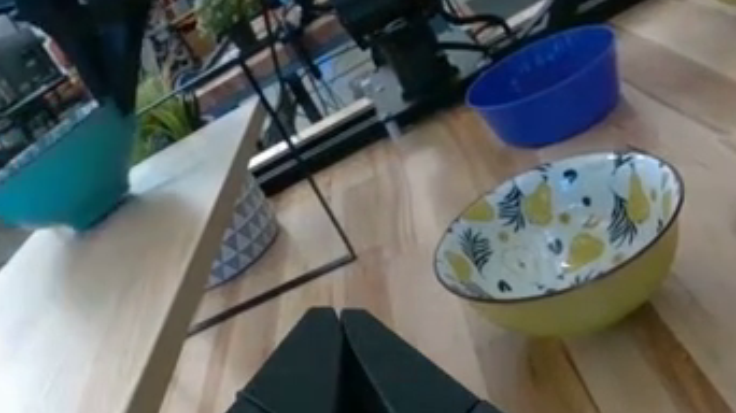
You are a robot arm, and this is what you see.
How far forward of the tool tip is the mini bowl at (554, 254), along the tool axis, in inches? about 10.1 in
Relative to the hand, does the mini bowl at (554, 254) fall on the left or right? right
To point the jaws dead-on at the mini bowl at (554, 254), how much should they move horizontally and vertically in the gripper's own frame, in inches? right by 5.4 in, down by 3.6 in
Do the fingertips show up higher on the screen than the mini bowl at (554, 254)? no
